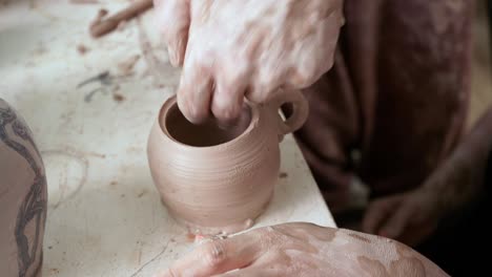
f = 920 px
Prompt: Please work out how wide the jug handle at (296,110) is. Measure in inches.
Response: around 1.0 inches

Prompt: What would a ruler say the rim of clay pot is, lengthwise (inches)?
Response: around 2.6 inches

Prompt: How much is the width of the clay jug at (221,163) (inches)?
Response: around 4.0 inches

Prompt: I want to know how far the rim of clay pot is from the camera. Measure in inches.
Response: around 24.0 inches

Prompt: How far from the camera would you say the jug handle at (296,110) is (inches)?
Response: around 26.6 inches

